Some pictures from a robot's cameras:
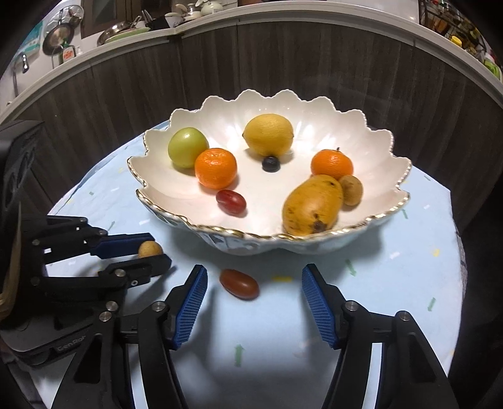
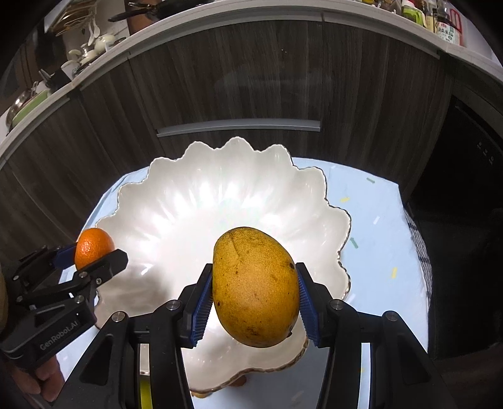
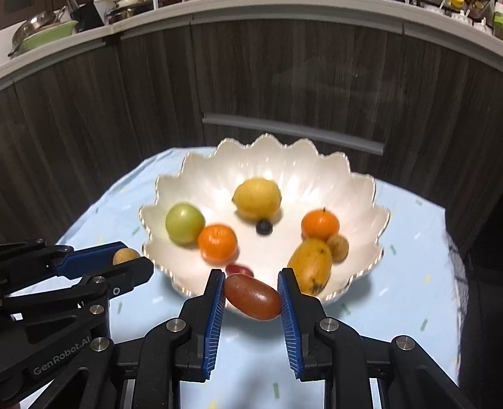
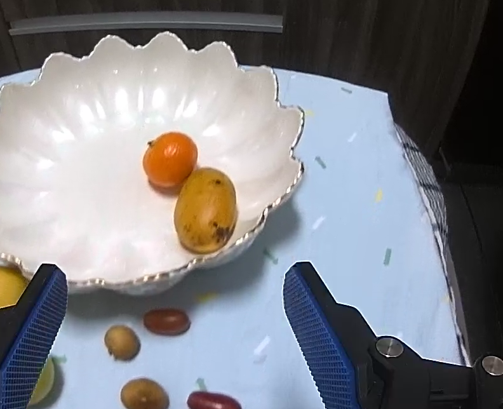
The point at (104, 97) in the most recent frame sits 37.1 cm from the camera.
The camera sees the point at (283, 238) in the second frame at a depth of 21.8 cm.
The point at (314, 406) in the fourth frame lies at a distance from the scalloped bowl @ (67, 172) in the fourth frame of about 28.5 cm.
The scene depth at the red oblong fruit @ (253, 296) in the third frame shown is 10.7 cm.
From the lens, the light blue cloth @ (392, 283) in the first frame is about 12.8 cm away.
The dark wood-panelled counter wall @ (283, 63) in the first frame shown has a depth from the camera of 48.7 cm.
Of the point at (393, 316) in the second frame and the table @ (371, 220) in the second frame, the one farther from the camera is the table @ (371, 220) in the second frame.
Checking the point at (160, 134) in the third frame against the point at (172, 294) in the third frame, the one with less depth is the point at (172, 294) in the third frame.
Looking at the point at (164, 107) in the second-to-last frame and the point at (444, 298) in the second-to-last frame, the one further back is the point at (164, 107) in the second-to-last frame.
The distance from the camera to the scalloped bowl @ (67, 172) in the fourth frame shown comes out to 33.2 cm.
